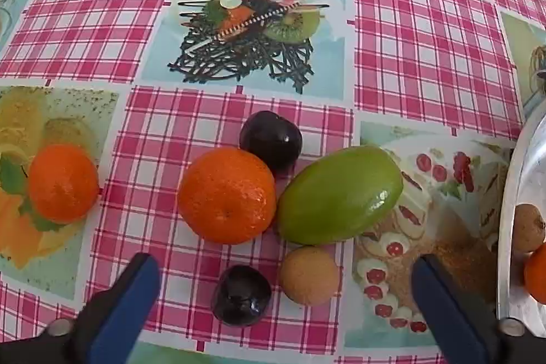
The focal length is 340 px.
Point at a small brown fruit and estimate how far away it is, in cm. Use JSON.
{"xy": [308, 275], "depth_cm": 13.1}
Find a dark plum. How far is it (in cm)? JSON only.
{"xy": [241, 295], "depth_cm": 12.5}
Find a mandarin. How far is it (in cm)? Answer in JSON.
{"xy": [227, 195], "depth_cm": 12.6}
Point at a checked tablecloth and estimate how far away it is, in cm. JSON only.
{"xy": [423, 51], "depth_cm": 19.4}
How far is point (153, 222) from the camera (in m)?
0.152
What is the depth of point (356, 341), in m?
0.141
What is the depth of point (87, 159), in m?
0.139
